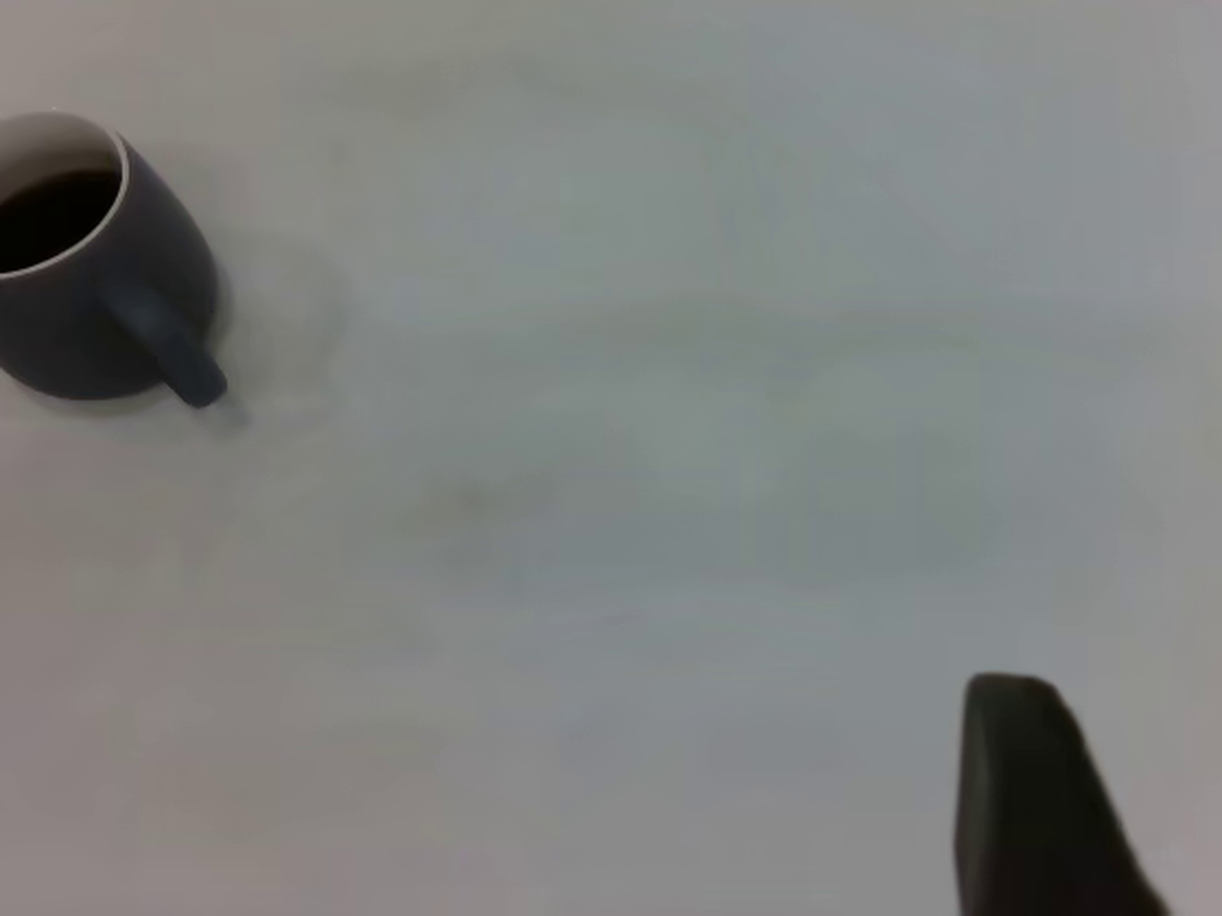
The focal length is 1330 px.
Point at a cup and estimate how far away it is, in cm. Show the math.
Pixel: (86, 304)
Edge pixels: (113, 134), (113, 398)
Size in the image = 398 - 134 = 264 px
True size ≈ 10.5 cm
Distance = focal length × true size / size in the image = 1330 × 10.5 / 264 = 52.9 cm
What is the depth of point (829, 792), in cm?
46.2
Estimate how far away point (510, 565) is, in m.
0.504
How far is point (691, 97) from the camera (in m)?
0.615
